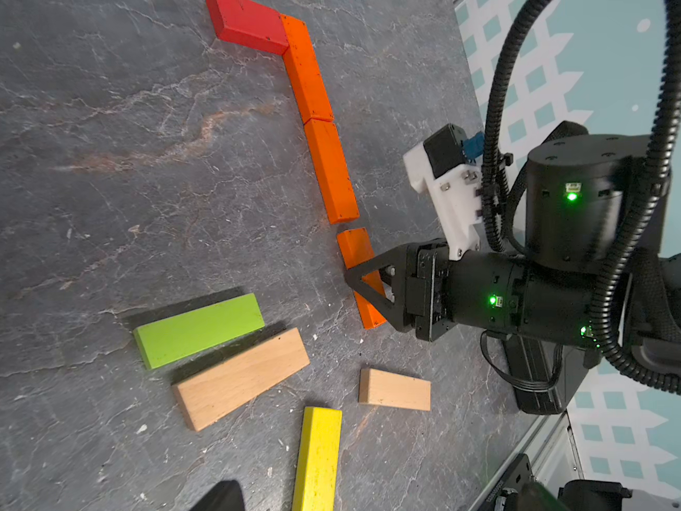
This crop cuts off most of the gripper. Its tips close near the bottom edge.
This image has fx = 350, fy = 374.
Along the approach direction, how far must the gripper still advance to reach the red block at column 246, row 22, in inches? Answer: 11.4
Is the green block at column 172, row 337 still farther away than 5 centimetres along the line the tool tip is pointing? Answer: Yes
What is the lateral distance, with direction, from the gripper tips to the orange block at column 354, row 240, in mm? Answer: left: 21
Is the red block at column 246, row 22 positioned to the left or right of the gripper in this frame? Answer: left
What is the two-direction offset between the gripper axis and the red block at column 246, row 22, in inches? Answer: left: 4.2, then up: 5.9
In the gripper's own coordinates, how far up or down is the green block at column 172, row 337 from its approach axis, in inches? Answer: down: 0.9
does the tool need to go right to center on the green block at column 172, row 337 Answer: No
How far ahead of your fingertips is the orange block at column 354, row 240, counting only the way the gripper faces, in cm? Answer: 26.0
